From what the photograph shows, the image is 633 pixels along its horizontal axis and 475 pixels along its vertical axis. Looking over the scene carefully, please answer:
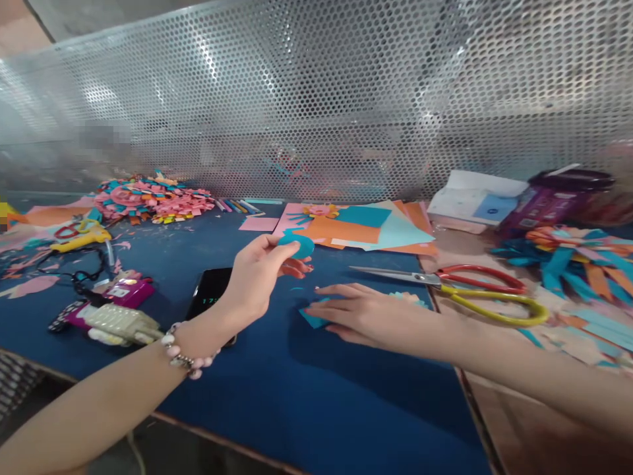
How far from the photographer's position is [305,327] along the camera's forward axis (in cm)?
26.5

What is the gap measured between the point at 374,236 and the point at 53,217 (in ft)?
3.20

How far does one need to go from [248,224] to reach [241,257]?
321mm

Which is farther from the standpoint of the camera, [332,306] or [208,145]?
[208,145]

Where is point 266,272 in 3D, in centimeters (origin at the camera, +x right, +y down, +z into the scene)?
(-4.6, 4.3, 18.7)

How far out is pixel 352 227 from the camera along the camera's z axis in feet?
1.59

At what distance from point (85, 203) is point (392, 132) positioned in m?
1.09

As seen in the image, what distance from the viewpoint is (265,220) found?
52.2cm

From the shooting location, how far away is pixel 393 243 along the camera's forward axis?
16.92 inches

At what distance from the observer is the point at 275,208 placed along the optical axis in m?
0.58

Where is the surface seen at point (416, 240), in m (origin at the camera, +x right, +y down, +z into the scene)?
(0.188, 0.007, 0.445)

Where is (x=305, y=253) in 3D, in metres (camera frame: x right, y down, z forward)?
(-0.012, 0.023, 0.222)

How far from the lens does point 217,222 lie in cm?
51.6

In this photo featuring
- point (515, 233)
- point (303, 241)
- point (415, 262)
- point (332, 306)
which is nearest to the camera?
point (303, 241)

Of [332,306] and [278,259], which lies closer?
[278,259]

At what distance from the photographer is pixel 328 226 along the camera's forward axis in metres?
0.49

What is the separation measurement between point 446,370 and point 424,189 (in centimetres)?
48.4

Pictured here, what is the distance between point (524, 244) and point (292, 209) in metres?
0.45

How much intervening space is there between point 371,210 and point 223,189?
1.726ft

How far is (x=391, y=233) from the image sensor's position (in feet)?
1.51

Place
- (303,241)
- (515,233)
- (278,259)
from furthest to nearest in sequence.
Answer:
(515,233) → (303,241) → (278,259)

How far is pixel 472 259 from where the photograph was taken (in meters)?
0.42
